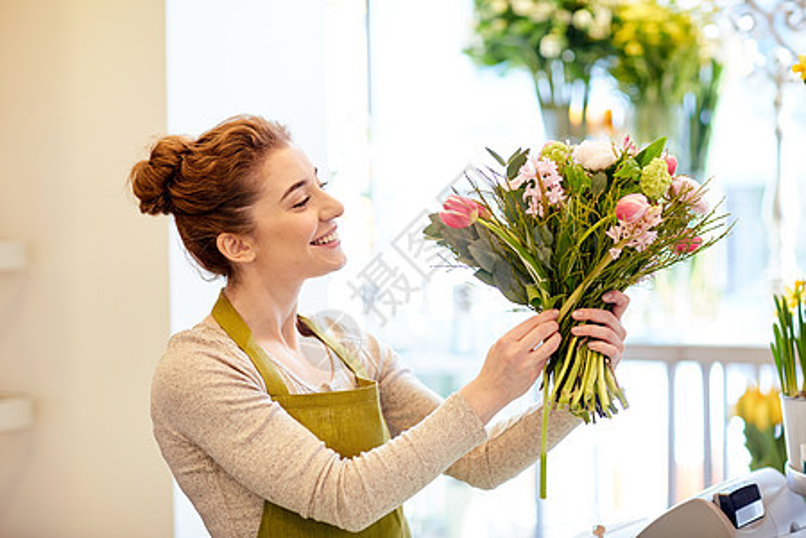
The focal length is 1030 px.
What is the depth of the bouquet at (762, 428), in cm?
262.7
